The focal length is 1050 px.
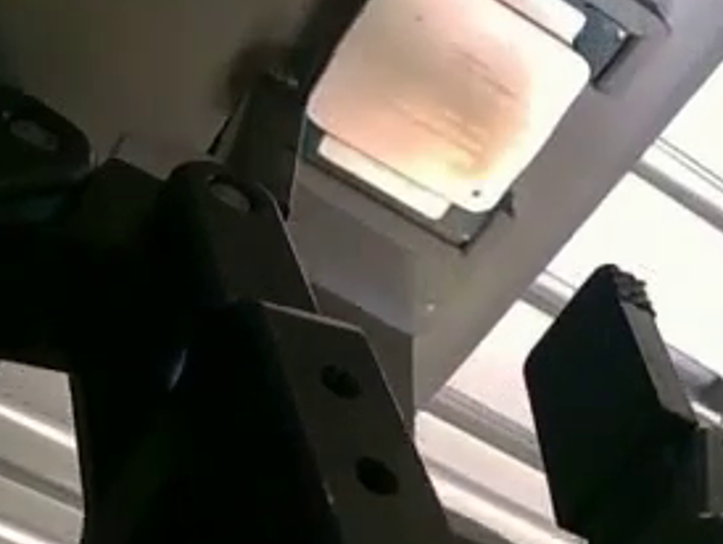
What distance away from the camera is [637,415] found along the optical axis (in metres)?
0.13

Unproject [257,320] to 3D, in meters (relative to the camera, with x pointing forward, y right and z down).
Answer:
(0.090, -0.009, 0.004)

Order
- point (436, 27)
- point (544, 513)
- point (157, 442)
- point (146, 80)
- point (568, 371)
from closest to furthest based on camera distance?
1. point (157, 442)
2. point (568, 371)
3. point (436, 27)
4. point (146, 80)
5. point (544, 513)

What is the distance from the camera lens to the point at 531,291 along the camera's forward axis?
0.782ft

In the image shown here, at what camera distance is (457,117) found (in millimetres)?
192

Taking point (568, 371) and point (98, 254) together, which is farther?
point (568, 371)

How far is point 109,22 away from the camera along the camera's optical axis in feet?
0.65

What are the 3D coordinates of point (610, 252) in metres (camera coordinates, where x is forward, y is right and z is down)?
(0.232, 0.056, -0.004)

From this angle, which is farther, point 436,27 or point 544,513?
point 544,513

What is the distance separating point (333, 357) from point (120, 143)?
0.442 feet

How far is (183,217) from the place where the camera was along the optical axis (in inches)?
4.20

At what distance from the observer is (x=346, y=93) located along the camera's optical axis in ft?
0.62

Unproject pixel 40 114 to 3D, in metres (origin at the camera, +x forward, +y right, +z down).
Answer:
(0.110, -0.033, -0.016)

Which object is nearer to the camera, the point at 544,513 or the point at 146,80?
the point at 146,80

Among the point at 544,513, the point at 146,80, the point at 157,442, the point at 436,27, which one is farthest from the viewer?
the point at 544,513

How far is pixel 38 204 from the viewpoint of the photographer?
102mm

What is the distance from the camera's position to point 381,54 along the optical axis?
18.6 centimetres

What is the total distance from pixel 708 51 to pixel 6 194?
147 millimetres

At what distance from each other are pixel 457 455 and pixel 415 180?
0.306 ft

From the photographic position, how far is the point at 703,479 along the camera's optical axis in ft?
0.36

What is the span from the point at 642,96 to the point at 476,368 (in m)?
0.08

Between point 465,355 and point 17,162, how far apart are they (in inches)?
6.04

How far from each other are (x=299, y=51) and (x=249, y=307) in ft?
0.39
